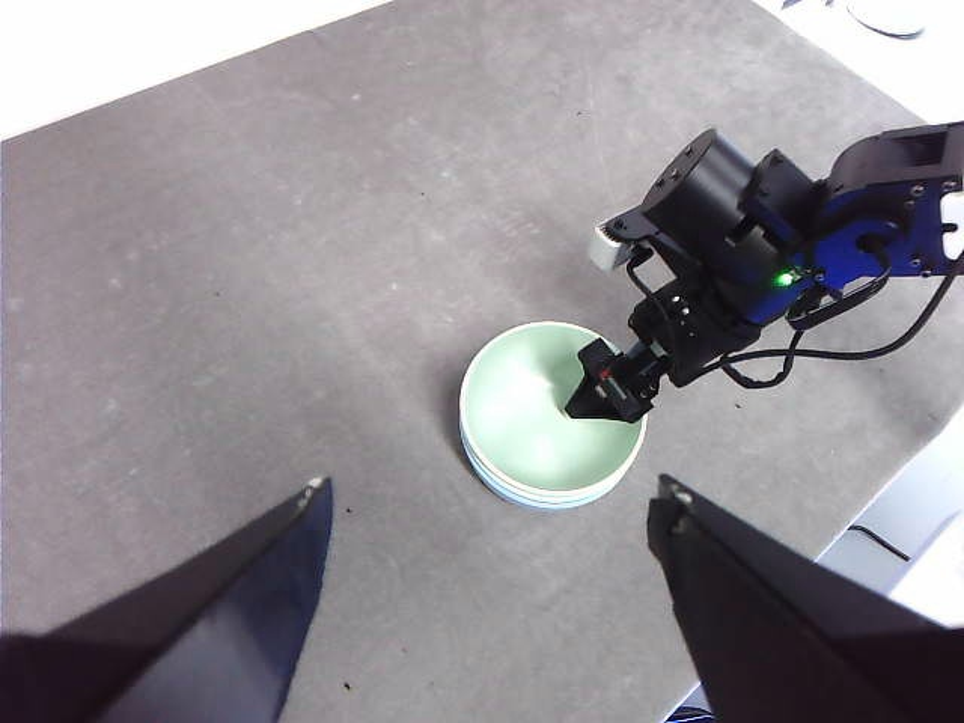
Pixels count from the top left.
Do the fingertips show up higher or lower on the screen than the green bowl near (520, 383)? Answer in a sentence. In the image, the fingertips appear lower than the green bowl near (520, 383).
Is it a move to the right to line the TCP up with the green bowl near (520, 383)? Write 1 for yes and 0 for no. 1
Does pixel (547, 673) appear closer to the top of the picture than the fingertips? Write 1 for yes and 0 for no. 0.
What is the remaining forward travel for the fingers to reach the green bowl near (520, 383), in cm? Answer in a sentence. The approach-axis offset between the TCP and the green bowl near (520, 383) is 41.5 cm.
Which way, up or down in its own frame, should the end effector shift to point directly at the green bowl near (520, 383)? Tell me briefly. Move the gripper down.
